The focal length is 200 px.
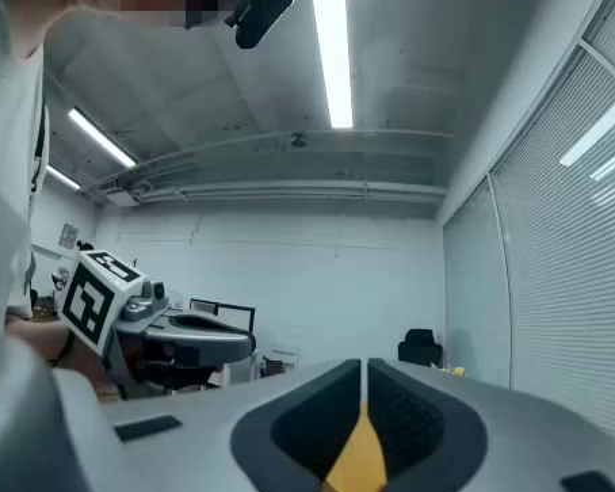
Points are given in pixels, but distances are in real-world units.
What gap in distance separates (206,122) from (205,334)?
3.934m

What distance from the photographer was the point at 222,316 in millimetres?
2034

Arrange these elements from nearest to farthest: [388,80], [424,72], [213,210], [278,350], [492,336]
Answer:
1. [492,336]
2. [424,72]
3. [388,80]
4. [278,350]
5. [213,210]

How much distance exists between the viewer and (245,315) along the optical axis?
2.073m

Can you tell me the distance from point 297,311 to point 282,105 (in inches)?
108.75

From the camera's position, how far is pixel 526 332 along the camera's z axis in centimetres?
64.5

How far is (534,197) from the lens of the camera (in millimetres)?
672

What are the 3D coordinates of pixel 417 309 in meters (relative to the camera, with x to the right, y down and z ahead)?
(1.289, 0.767, 2.119)

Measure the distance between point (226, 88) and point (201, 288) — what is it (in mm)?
2848

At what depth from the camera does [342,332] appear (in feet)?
7.555

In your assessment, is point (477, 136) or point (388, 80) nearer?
point (477, 136)

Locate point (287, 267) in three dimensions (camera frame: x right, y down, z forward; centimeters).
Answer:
(-26.7, 28.7, 277.0)

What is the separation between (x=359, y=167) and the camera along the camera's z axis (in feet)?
9.103

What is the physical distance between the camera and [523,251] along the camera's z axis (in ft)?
2.479

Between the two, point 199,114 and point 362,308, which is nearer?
point 362,308

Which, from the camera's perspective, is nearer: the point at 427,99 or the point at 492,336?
the point at 492,336

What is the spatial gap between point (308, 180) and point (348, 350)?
208.5cm

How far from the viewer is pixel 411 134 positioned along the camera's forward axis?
227.7 centimetres

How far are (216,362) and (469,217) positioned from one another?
2.016 meters

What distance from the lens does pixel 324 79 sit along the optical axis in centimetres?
135.1

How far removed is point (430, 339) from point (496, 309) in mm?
1053

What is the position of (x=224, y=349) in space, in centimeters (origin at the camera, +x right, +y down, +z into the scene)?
(-8.3, 9.5, 18.3)

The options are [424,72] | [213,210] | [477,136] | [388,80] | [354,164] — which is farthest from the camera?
[213,210]
